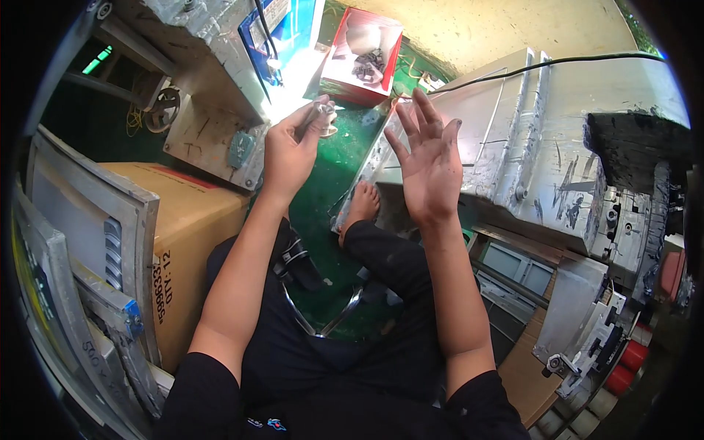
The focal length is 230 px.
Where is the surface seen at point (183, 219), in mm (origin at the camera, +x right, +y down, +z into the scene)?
(-293, -2, 313)

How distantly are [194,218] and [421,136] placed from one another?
0.408 m

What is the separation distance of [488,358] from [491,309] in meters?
0.432

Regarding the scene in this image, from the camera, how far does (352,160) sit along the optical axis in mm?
870

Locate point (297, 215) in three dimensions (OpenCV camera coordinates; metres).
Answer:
(-0.210, -0.016, 0.860)

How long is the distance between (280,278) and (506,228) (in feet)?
2.591

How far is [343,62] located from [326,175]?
1.446 feet

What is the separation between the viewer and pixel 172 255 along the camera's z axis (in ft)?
0.863

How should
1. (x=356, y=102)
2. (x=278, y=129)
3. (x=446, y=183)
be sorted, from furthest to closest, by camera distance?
(x=356, y=102) > (x=278, y=129) > (x=446, y=183)

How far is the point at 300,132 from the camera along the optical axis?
0.284m

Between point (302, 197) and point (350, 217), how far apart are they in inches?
9.30

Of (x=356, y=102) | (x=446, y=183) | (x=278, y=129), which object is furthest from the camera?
(x=356, y=102)

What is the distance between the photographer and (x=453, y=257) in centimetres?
26.1

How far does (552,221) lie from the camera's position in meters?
0.193

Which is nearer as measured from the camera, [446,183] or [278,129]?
[446,183]

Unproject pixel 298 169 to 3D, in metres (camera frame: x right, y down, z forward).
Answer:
(-0.066, -0.063, 0.272)

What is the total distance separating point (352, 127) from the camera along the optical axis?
2.771 ft

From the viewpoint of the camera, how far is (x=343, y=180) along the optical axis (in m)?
0.882

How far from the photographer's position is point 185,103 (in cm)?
55.8

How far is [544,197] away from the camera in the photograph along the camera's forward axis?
8.45 inches

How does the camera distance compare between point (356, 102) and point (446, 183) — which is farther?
point (356, 102)

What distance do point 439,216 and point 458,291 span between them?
11.3 centimetres
